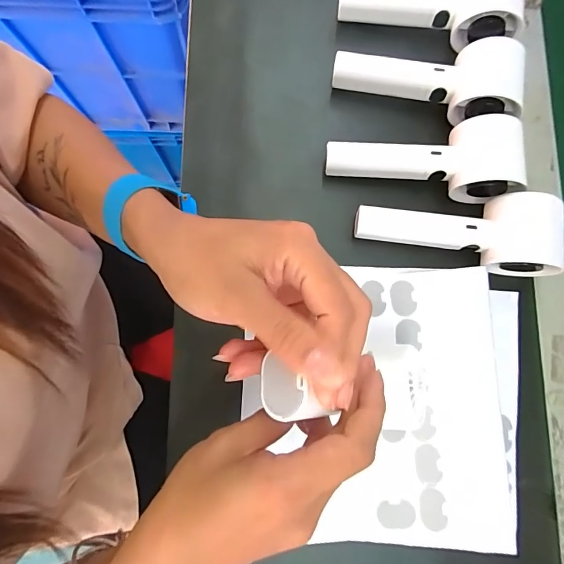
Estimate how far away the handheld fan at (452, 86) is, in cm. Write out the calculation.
Endpoints: (332, 88), (525, 71)
Physical size ~ 16.6 cm
Apparent size = sqrt((525 - 332)**2 + (88 - 71)**2) = 194 px
Focal length ~ 400 px
Distance from the camera = focal length * physical size / apparent size = 400 * 16.6 / 194 = 34.2 cm
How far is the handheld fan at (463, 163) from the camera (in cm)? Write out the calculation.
Endpoints: (325, 173), (524, 137)
Physical size ~ 16.7 cm
Apparent size = sqrt((524 - 325)**2 + (173 - 137)**2) = 202 px
Distance from the camera = focal length * physical size / apparent size = 400 * 16.7 / 202 = 33.1 cm
